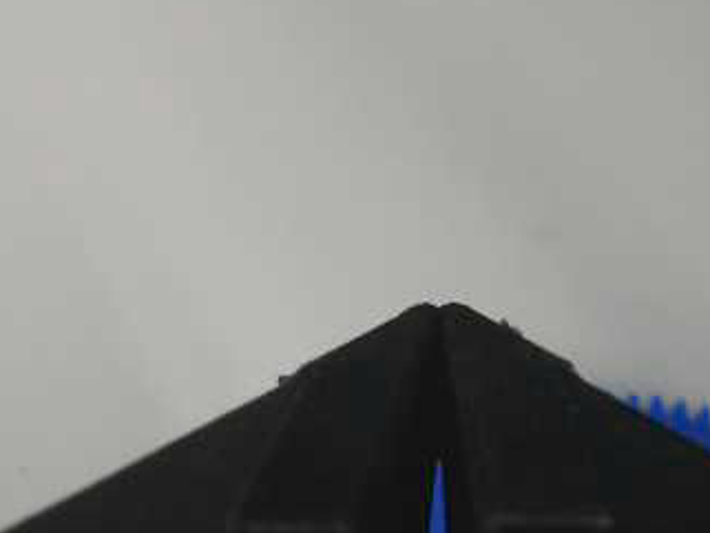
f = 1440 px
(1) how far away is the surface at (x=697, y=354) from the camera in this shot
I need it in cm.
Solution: 29.8 centimeters
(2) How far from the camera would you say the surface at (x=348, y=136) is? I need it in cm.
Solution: 33.5 centimeters
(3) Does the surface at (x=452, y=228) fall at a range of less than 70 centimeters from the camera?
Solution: yes
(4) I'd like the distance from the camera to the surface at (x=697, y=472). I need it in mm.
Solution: 96 millimeters
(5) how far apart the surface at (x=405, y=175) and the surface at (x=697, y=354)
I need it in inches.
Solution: 3.1 inches
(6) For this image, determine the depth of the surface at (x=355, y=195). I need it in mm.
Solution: 328 millimeters
